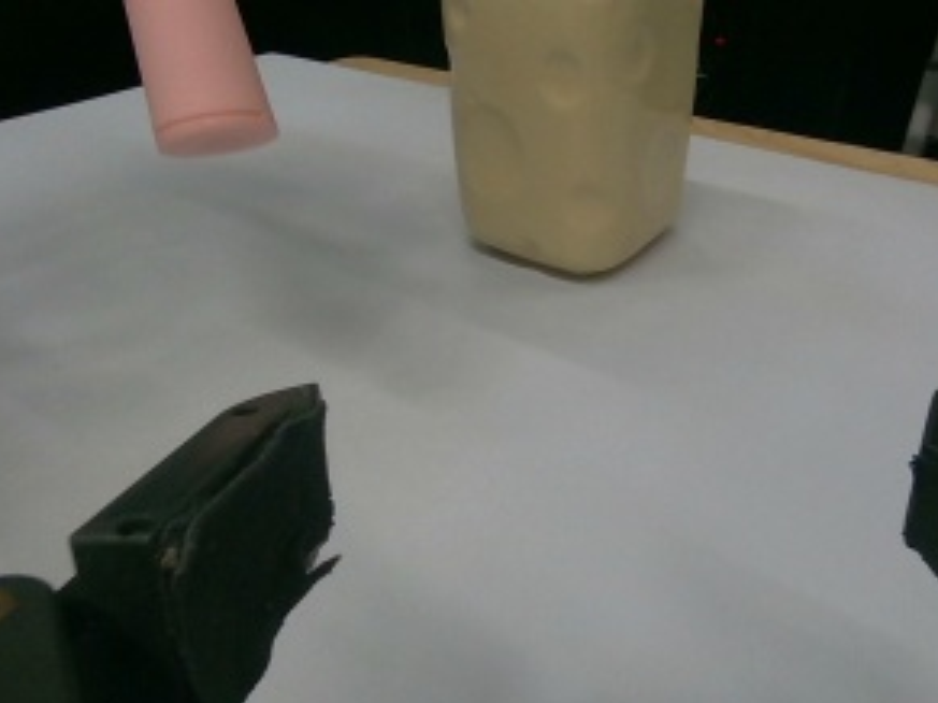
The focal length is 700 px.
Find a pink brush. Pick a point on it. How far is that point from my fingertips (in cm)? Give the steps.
Where the fingertips would meet: pixel (602, 426), depth ≈ 11.2 cm
Pink brush: pixel (198, 72), depth ≈ 17.5 cm
Ahead = object depth - fingertip depth = 17.5 - 11.2 = 6.3 cm
Right of the fingertips ≈ -9.7 cm
Down from the fingertips ≈ -8.5 cm
Straight-line distance = √(ahead² + right² + down²) = √(6.3² + (-9.7)² + (-8.5)²) = 14.4 cm
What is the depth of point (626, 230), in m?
0.29
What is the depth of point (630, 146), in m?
0.26
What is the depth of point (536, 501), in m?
0.20
